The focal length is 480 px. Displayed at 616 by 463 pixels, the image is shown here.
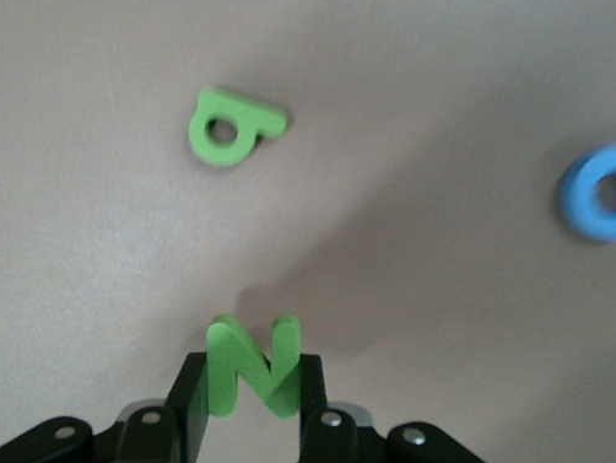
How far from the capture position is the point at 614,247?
0.605ft

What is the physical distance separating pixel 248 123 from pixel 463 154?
7.9 centimetres

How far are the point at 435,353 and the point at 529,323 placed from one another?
0.04 meters

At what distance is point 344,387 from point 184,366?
6.9 centimetres

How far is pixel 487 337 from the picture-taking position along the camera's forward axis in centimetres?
18.8

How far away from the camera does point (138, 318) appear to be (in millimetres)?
182

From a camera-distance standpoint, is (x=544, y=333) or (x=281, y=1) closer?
(x=281, y=1)

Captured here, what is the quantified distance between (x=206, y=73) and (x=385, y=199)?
0.08 metres

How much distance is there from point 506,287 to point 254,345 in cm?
9.8

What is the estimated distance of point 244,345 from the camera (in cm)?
15.4

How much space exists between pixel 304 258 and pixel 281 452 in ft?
0.26

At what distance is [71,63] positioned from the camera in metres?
0.17

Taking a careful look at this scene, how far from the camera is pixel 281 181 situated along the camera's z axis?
17.6cm

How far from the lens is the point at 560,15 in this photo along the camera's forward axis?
171 millimetres

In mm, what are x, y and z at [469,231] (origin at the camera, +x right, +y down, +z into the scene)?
(60, 0, 181)

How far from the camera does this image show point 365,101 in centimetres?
17.3

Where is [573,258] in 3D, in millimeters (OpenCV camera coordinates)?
(100, 10, 184)

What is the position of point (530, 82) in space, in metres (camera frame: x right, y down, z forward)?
(0.081, -0.054, 0.174)

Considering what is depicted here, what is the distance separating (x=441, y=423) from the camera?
192 mm
